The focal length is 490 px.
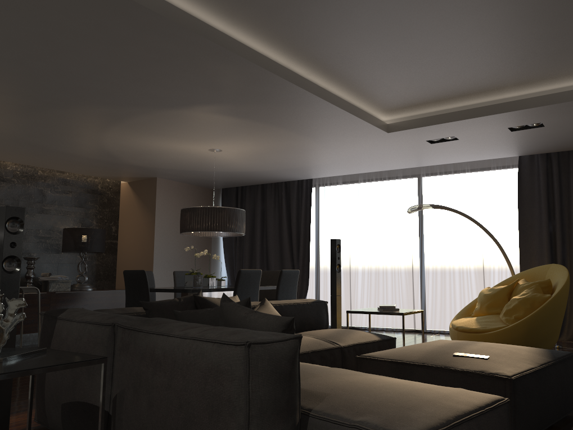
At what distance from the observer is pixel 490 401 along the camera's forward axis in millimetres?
1950

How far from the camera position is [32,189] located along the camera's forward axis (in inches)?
309

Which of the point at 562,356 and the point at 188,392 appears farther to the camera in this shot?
the point at 562,356

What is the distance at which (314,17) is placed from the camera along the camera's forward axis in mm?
3441

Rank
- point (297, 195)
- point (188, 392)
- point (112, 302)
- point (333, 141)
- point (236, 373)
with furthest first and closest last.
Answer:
point (297, 195)
point (112, 302)
point (333, 141)
point (188, 392)
point (236, 373)

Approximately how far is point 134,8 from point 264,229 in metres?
6.24

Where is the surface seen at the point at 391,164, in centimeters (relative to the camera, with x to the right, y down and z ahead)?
(153, -74, 711)

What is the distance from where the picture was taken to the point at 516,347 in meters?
3.09

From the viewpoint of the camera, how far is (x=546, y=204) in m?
6.31

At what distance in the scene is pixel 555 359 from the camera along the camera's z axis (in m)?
2.88

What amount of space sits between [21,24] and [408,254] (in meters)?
5.96

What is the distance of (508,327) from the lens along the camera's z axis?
4340 millimetres

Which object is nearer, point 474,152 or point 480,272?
point 474,152

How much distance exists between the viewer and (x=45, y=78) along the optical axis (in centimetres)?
425

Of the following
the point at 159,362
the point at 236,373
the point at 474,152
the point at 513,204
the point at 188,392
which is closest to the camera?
the point at 236,373

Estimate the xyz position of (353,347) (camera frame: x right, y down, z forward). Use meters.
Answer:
(0.51, 0.99, 3.69)

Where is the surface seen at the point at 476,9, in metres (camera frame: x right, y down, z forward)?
(1.29, -1.40, 3.24)

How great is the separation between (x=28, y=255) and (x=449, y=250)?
6.26 meters

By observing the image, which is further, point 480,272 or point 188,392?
point 480,272

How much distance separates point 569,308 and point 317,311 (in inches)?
150

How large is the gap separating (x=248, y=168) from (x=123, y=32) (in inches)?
167

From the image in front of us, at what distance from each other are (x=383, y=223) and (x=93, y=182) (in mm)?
4856

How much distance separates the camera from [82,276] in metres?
7.98
